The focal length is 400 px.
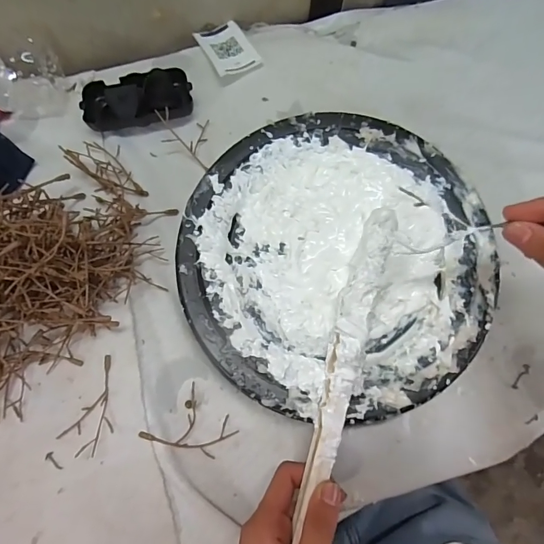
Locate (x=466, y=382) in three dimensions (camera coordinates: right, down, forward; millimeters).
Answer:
(174, 98, 356)

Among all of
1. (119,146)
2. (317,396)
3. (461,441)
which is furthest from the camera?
(119,146)

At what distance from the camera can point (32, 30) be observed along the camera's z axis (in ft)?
1.34

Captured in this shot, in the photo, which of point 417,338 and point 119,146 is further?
point 119,146

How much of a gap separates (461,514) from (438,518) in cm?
3.6

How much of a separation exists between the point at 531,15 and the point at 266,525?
0.61 meters

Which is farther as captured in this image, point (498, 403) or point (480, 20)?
point (480, 20)

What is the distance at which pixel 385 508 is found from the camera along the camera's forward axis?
0.44m

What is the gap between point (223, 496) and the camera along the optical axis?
1.107 ft

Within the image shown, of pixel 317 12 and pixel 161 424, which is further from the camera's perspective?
pixel 317 12

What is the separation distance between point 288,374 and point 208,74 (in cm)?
32.7

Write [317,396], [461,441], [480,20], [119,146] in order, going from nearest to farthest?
[317,396] → [461,441] → [119,146] → [480,20]

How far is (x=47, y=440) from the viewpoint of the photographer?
34.7 cm

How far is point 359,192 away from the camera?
362 mm

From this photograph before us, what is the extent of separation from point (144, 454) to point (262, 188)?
25.4 cm

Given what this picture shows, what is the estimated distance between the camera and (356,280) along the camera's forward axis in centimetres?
31.7

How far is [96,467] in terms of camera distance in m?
0.34

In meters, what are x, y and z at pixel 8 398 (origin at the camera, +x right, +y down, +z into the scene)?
(-0.233, 0.112, 0.352)

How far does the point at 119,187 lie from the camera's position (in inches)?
15.72

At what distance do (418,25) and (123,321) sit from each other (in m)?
0.47

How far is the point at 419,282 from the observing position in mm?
346

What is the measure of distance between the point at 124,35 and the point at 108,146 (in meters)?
0.14

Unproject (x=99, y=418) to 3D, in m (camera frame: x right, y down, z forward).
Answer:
(-0.148, 0.126, 0.344)
